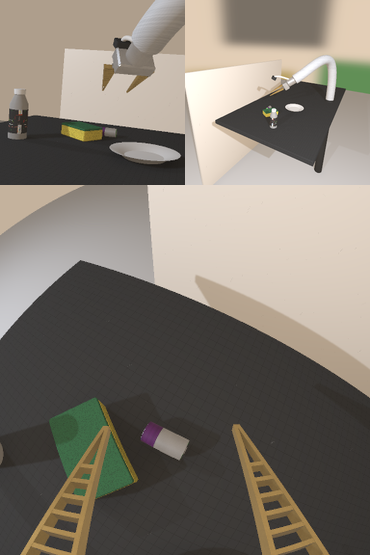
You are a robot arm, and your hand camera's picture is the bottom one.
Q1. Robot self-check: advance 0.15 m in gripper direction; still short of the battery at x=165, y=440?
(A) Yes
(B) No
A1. B

